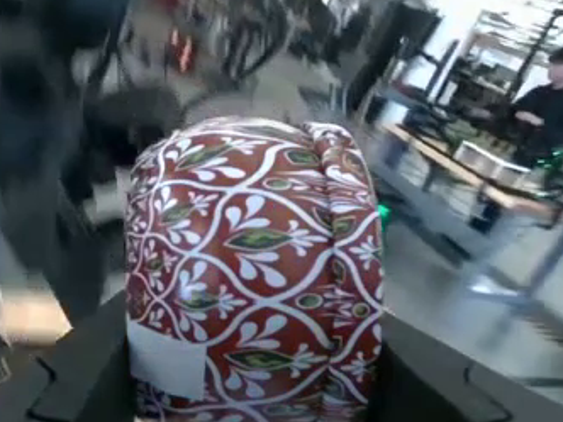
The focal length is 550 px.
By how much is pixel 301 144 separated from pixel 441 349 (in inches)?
1.53

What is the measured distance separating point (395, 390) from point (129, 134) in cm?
22.5

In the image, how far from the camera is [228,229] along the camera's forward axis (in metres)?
0.083

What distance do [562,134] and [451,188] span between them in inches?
28.37

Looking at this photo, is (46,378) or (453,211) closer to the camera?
(46,378)

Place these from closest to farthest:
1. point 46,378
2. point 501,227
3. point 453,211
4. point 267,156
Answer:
point 46,378 → point 267,156 → point 501,227 → point 453,211

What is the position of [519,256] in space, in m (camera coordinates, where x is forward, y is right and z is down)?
(4.182, 1.639, 0.325)

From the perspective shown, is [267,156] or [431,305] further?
[431,305]

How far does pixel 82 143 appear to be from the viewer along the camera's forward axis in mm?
268

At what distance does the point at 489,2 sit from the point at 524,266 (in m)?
1.846

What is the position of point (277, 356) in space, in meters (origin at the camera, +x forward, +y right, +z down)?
(0.082, -0.001, 0.021)

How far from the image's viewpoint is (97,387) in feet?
0.215

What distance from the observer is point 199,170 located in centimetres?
8.9

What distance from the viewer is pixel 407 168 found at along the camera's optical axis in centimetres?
412.9

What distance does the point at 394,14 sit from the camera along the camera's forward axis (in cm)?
423.2

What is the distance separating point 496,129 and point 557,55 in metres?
0.588

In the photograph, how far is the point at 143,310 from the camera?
0.083m

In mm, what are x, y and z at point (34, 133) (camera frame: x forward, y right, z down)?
(260, -123, -39)

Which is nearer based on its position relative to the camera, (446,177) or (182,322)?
(182,322)

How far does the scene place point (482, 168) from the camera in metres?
3.539

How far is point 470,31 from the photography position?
161.45 inches

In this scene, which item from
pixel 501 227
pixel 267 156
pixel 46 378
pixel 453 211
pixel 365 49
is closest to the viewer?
pixel 46 378
